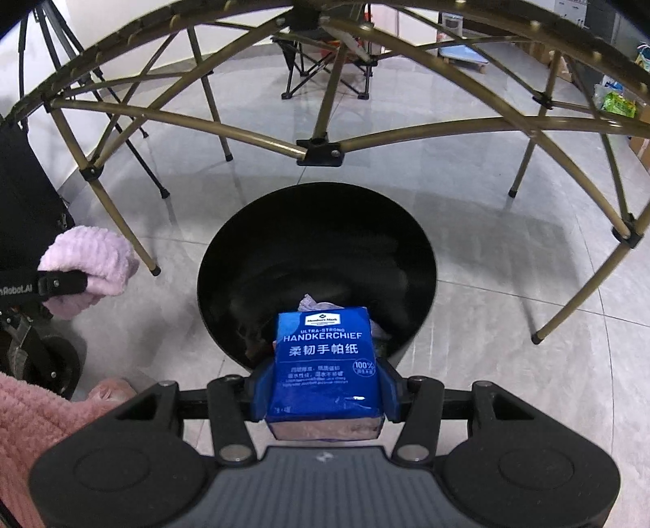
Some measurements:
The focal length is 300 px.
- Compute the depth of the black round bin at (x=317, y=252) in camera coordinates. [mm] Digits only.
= 391
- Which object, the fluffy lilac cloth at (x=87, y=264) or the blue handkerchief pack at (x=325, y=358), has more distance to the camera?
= fluffy lilac cloth
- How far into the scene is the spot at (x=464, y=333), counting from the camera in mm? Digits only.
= 511
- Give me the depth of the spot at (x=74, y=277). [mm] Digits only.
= 165
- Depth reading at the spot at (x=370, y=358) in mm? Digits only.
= 131
